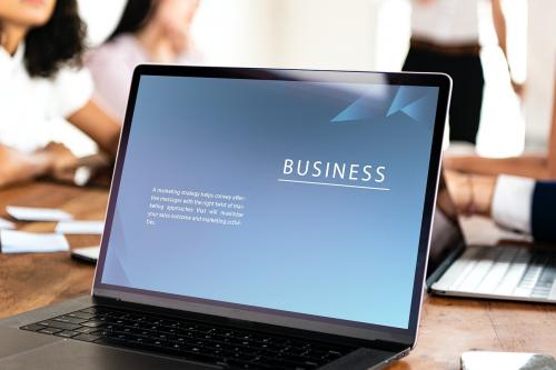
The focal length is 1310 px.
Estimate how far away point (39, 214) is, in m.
1.854
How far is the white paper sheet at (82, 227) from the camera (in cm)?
174.6
